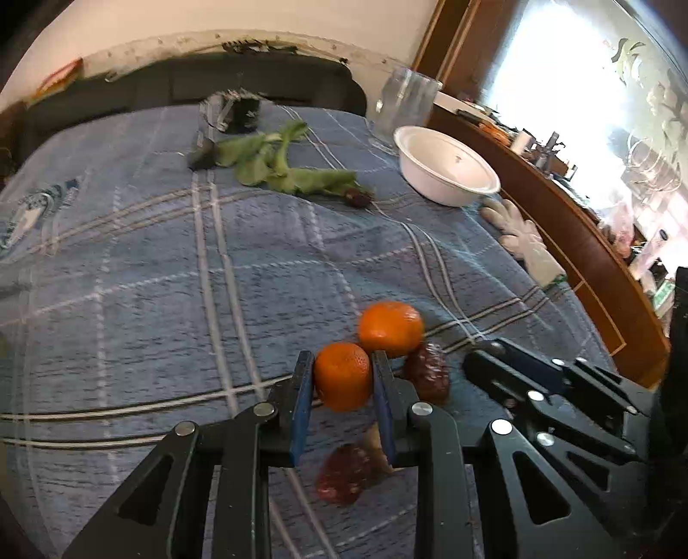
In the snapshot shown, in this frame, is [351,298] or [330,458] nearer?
[330,458]

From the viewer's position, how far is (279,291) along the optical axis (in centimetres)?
15.3

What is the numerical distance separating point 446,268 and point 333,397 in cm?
14.0

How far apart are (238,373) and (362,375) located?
0.199ft

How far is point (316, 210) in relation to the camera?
19.2 centimetres

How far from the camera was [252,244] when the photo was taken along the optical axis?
6.70 inches

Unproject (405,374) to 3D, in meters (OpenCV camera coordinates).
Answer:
(0.034, 0.046, 0.136)

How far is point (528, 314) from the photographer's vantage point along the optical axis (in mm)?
203

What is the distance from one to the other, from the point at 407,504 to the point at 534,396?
0.080 m

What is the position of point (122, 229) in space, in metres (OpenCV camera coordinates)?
(-0.165, -0.045, 0.143)

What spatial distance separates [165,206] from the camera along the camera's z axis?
16.5 cm

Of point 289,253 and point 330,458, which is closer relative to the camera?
point 330,458

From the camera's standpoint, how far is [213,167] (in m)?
0.227

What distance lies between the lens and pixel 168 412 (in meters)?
0.095

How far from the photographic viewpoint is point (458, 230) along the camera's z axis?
277mm

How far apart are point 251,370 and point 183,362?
36mm

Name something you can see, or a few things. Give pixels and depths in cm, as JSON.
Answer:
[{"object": "small orange", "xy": [342, 382], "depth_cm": 10.8}, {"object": "wrinkled red date", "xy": [428, 374], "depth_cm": 12.9}]

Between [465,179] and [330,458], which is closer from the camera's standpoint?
[330,458]
